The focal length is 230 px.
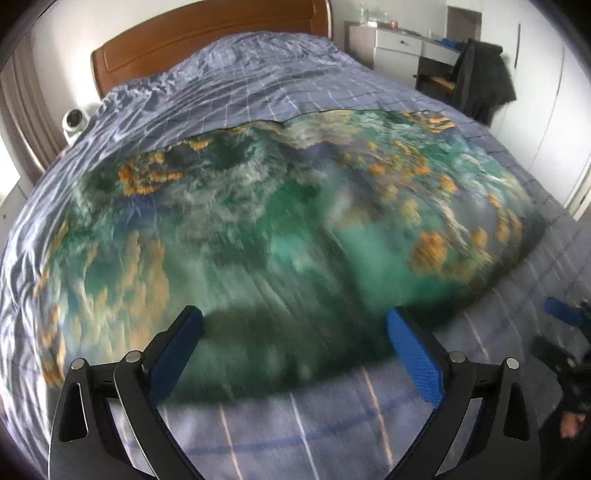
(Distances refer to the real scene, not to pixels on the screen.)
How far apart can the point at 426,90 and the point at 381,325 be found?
8.044 feet

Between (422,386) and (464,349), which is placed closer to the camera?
(422,386)

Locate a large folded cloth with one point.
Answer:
[277, 222]

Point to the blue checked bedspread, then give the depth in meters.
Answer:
(259, 92), 0.513 meters

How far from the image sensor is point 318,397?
0.352 ft

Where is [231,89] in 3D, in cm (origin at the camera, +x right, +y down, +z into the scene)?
(-19.6, -49.5, 58.6)

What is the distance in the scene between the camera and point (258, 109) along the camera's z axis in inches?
16.72

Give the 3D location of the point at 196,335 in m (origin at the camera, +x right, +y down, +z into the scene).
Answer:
(-0.049, 0.045, 0.101)

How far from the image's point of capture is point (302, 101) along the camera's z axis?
43.8cm

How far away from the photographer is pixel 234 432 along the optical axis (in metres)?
0.094

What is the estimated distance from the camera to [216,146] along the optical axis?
0.215 metres

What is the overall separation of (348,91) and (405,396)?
632 millimetres

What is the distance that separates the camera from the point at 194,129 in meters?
0.389

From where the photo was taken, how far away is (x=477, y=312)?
0.120 meters

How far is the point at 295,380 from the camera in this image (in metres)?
0.107

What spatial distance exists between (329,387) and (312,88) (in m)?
0.652

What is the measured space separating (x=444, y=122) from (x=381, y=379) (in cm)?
35.4

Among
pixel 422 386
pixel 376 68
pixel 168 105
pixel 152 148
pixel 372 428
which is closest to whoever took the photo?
pixel 422 386

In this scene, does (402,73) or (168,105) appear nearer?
(168,105)
